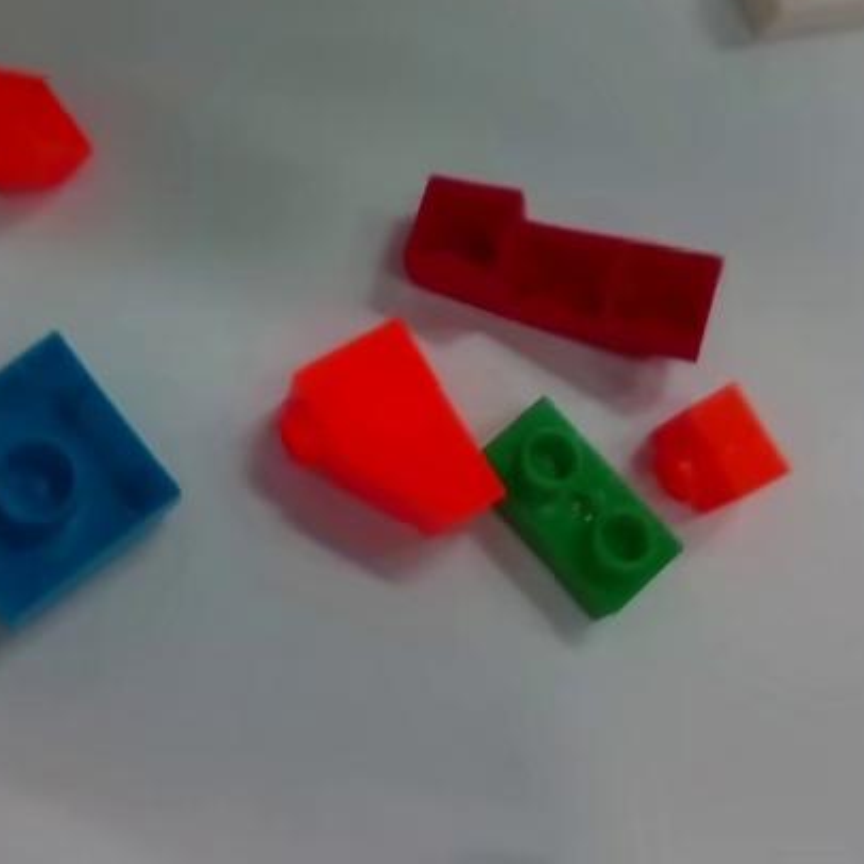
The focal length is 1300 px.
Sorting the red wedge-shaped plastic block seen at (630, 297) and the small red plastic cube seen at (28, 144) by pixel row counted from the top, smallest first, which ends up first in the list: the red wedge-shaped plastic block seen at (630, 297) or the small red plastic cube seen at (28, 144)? the small red plastic cube
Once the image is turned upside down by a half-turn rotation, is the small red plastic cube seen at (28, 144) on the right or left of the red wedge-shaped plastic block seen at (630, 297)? right
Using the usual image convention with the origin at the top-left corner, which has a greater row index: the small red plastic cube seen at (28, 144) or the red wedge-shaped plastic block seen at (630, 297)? the red wedge-shaped plastic block
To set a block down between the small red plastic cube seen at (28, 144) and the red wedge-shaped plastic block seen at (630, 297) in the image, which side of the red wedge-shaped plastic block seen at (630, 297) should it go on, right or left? left
